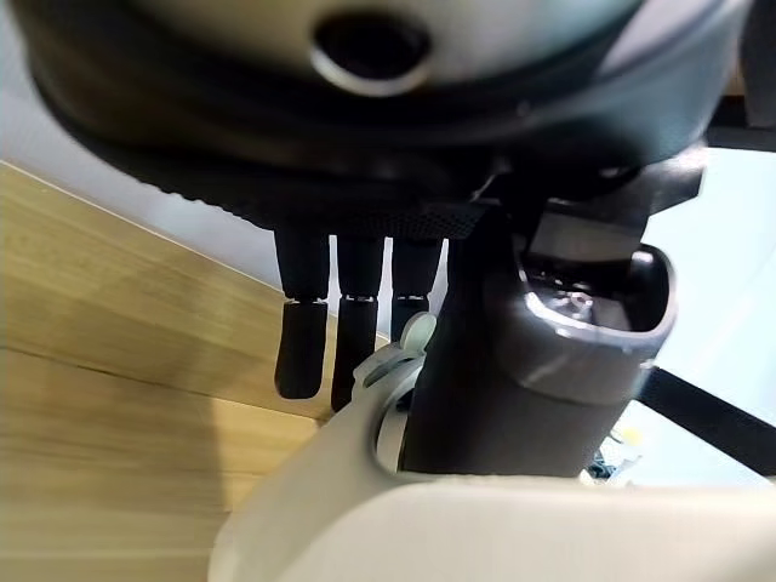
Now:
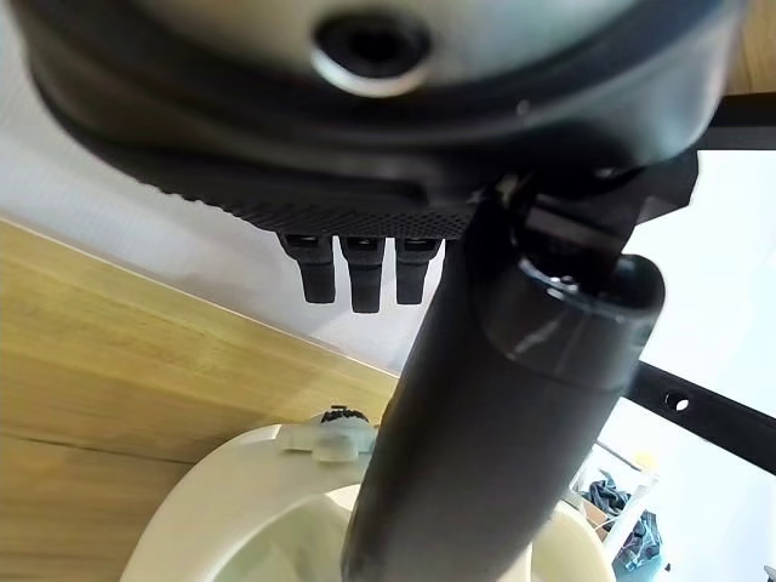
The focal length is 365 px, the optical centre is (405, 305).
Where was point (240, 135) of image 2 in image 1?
on the gripper
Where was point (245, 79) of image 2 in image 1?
on the gripper
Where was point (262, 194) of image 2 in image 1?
on the gripper
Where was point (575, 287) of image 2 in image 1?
on the gripper
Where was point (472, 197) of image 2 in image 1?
on the gripper
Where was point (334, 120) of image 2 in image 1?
on the gripper
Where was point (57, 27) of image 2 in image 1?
on the gripper
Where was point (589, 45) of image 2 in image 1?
on the gripper
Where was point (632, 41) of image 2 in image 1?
on the gripper
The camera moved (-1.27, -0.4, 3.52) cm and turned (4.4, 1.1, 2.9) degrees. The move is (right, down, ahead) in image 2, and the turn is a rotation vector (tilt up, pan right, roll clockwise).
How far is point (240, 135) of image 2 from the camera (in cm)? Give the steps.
Same point in image 1: it moves with the camera, so can't triangulate
Depth by eye ≈ 4.7 cm
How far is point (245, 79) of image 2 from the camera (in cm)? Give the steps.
Same point in image 1: it moves with the camera, so can't triangulate
Depth by eye ≈ 4.2 cm
